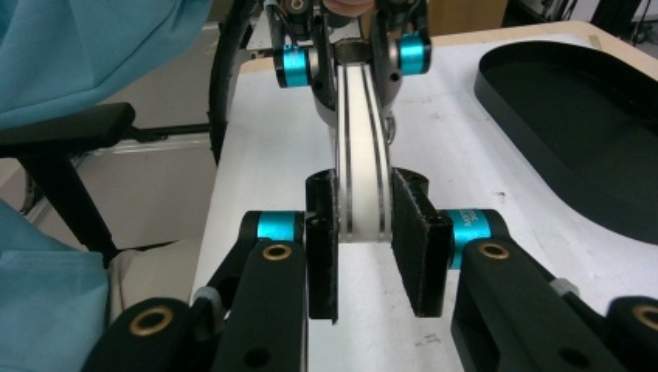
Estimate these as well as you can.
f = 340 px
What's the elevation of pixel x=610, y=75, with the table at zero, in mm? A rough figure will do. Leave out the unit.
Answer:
17
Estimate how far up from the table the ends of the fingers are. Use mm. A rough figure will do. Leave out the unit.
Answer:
139
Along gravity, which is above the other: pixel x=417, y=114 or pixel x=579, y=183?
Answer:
pixel x=579, y=183
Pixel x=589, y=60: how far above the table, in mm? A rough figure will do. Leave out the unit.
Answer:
22
